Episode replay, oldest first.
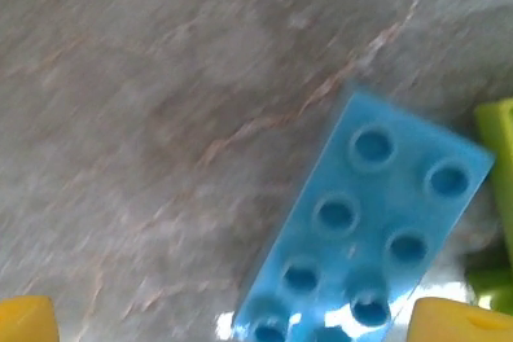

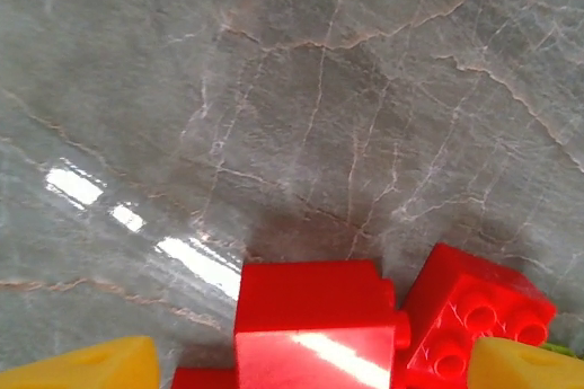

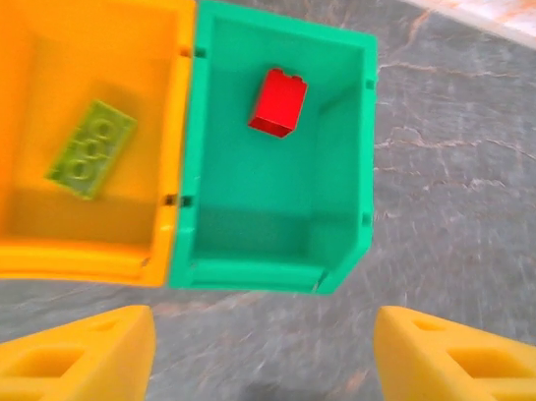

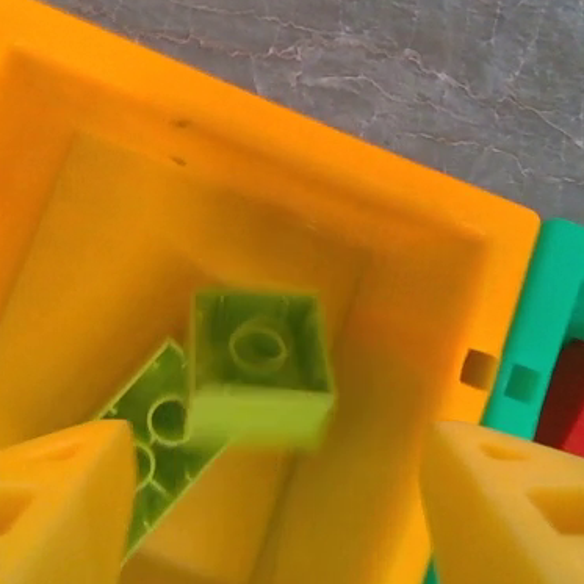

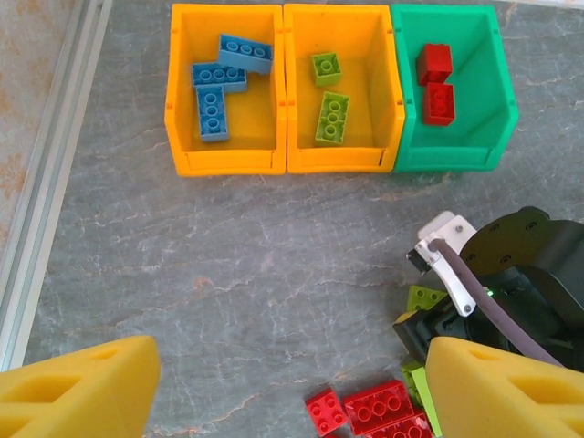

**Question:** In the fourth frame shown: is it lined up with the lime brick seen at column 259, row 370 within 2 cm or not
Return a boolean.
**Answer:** false

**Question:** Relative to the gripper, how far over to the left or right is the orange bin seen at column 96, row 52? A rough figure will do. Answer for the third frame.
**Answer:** Approximately 13 cm left.

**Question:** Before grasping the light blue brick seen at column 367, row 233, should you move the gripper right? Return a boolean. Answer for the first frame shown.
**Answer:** true

